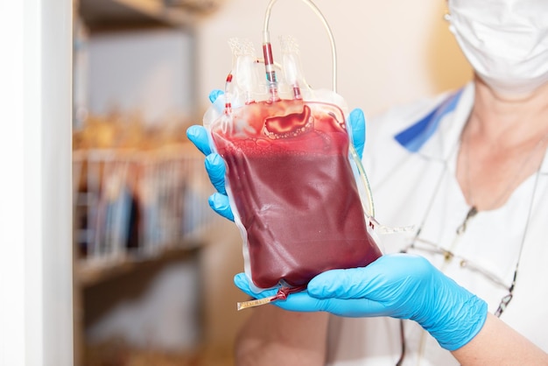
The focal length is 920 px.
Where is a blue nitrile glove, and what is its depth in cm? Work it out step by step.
Position in the image: (391, 296)
Edges: (235, 277), (486, 308)
Size in pixels = √((486 - 235)² + (308 - 277)²) = 253 px
Physical size ≈ 21.0 cm
Distance = focal length · physical size / size in pixels = 920 · 21.0 / 253 = 76.4 cm
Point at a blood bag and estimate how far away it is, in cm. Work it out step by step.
Position in the image: (289, 172)
Edges: (249, 42), (319, 271)
Size in pixels = √((319 - 249)² + (271 - 42)²) = 239 px
Physical size ≈ 19.1 cm
Distance = focal length · physical size / size in pixels = 920 · 19.1 / 239 = 73.5 cm
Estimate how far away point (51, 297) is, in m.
0.68
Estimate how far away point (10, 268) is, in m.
0.66
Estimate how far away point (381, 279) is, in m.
0.74
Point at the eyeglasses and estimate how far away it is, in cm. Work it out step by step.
Position in the image: (469, 266)
Edges: (415, 239), (513, 295)
Size in pixels = √((513 - 415)² + (295 - 239)²) = 113 px
Physical size ≈ 11.8 cm
Distance = focal length · physical size / size in pixels = 920 · 11.8 / 113 = 96.1 cm
